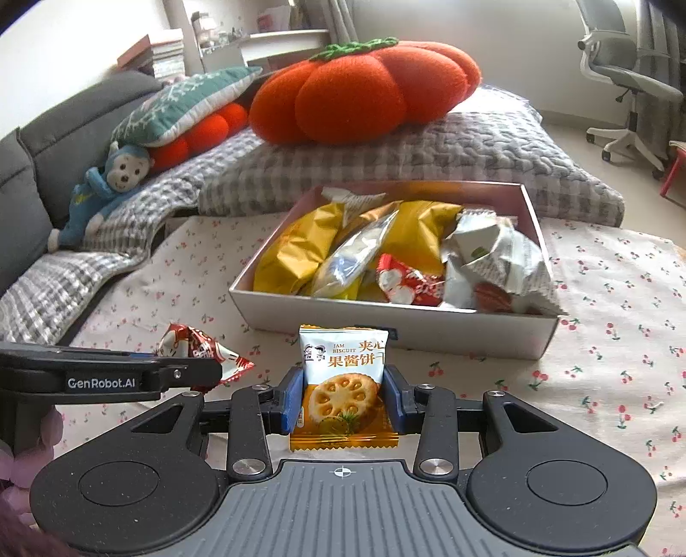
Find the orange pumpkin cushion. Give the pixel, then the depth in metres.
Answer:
(365, 90), 0.320 metres

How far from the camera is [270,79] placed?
0.455 metres

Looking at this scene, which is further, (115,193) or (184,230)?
(115,193)

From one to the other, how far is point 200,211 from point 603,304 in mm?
581

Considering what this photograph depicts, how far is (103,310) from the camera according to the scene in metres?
0.375

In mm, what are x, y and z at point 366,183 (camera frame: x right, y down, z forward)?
(27, -133, 363)

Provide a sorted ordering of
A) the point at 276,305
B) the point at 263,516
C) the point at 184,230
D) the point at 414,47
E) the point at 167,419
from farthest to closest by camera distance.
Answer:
the point at 184,230 → the point at 414,47 → the point at 276,305 → the point at 167,419 → the point at 263,516

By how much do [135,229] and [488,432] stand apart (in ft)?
1.858

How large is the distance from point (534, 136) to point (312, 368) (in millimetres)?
431

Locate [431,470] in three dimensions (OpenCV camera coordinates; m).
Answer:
(0.018, 0.035, 0.056)

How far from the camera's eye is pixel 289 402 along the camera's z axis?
3.90 inches

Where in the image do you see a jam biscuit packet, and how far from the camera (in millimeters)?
(343,377), 130 millimeters

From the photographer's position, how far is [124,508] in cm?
3.7

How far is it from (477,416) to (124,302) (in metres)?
0.465

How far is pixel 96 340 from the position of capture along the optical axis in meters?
0.335

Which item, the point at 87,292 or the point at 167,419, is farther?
the point at 87,292

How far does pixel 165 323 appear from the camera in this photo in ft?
1.080

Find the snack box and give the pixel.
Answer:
(386, 330)

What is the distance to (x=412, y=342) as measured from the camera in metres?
0.227

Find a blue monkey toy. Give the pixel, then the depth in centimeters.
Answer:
(107,180), 53.7 centimeters

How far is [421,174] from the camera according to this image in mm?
363
